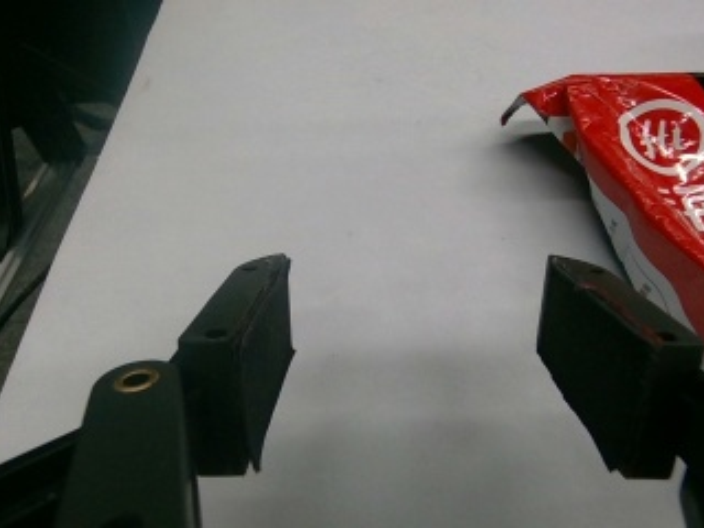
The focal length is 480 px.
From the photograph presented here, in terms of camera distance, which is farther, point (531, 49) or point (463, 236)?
point (531, 49)

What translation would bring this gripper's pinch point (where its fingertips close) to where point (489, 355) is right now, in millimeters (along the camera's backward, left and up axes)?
(-15, -22, -18)

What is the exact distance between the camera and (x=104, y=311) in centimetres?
14.1

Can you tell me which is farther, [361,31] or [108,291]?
[361,31]

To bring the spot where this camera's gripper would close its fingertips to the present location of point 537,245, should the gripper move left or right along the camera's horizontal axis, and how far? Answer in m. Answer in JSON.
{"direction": "right", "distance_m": 0.045}

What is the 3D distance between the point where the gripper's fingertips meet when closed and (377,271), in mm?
35

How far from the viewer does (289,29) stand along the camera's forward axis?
25.6cm

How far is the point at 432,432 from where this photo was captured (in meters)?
0.11

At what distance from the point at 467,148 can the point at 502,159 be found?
14 mm

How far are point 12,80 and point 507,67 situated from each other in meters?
1.25

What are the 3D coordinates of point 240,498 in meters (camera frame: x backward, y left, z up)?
(-0.106, 0.025, -0.052)

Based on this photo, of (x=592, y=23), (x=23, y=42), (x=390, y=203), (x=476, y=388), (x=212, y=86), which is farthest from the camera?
(x=23, y=42)

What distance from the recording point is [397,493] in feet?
0.35

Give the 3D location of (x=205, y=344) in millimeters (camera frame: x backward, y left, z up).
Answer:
(-69, 21, -11)

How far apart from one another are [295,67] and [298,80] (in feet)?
0.04

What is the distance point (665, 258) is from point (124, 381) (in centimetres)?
11.9

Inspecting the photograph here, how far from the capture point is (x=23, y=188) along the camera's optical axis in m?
1.16

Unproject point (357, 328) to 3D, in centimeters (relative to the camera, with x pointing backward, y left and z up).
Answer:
(-13.4, -0.2, -1.8)

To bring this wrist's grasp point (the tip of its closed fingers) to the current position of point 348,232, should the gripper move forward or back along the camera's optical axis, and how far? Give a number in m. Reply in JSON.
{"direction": "forward", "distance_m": 0.046}

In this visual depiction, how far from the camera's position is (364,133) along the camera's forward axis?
0.19 meters

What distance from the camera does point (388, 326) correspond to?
134mm

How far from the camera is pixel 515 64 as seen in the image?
225 mm

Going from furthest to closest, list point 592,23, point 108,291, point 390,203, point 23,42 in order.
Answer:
1. point 23,42
2. point 592,23
3. point 390,203
4. point 108,291

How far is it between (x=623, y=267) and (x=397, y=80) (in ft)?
0.43

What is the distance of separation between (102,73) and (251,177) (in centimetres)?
132.2

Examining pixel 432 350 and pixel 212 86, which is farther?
pixel 212 86

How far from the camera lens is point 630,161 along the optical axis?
0.13 m
